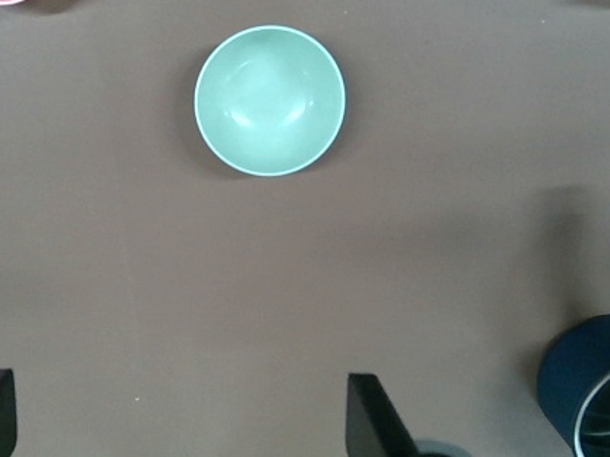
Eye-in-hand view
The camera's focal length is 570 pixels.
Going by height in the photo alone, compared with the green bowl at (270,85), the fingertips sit lower.
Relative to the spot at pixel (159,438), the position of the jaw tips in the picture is higher.
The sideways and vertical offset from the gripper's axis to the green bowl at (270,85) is 6 cm to the right and 11 cm up.
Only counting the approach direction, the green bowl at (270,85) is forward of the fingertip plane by 41 cm.
